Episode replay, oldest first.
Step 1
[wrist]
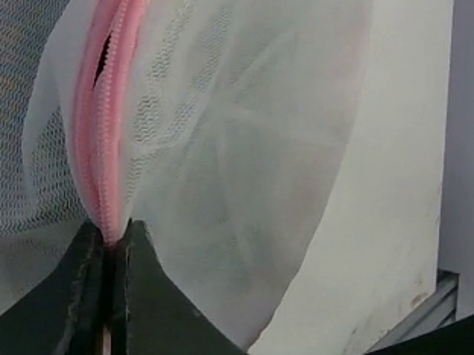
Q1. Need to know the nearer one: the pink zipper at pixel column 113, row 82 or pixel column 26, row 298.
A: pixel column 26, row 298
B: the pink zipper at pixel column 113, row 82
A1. A

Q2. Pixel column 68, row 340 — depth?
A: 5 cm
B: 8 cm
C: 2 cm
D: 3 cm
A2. B

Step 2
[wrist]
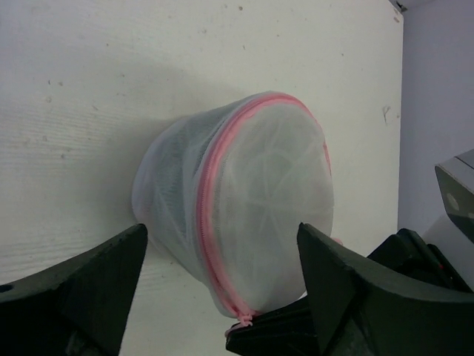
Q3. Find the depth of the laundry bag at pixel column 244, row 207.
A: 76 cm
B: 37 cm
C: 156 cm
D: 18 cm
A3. D

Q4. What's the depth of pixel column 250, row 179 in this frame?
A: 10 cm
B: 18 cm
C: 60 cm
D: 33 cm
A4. B

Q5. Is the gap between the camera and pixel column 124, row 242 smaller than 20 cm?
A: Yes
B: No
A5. A

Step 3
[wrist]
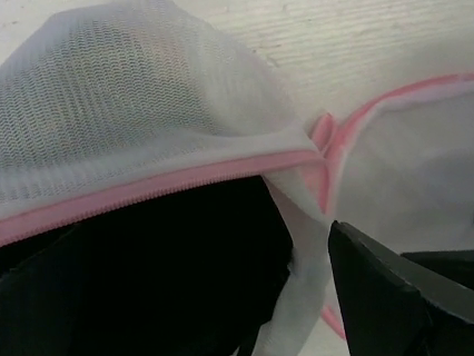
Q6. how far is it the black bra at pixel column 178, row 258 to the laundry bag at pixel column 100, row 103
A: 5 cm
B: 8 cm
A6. B

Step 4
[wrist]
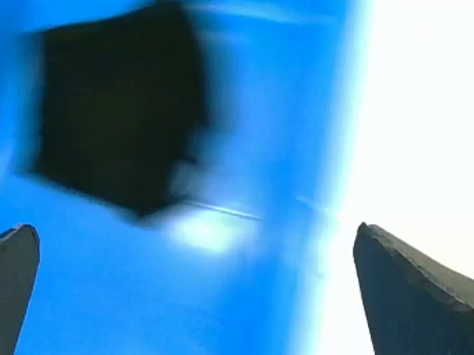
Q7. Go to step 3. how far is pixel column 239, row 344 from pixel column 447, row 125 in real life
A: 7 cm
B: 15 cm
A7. B

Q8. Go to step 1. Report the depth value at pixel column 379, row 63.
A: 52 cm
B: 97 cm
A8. A

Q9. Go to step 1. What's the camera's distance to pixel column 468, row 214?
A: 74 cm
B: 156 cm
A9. A

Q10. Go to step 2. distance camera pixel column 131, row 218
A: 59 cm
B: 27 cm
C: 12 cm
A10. B

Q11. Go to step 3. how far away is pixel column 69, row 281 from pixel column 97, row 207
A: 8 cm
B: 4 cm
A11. B

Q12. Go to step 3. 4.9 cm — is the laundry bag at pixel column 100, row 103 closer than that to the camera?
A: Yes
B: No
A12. B

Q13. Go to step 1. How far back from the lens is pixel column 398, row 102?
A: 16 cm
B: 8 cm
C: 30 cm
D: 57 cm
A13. D

